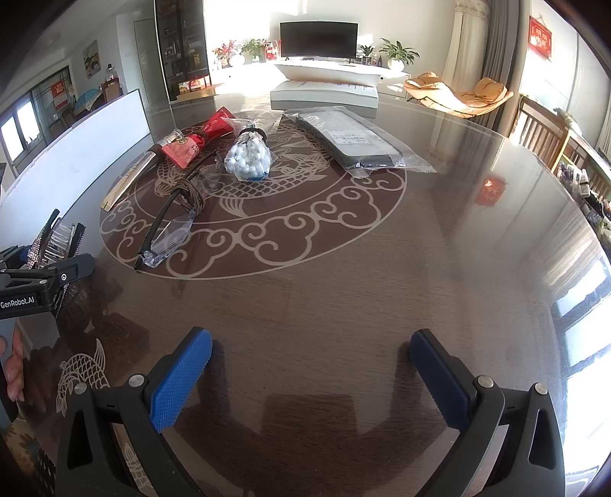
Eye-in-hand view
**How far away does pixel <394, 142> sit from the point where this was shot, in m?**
Somewhere near 0.226 m.

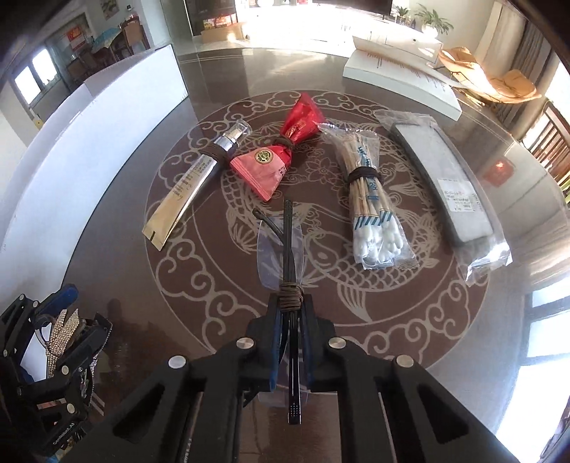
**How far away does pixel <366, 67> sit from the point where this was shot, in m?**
Somewhere near 0.250 m.

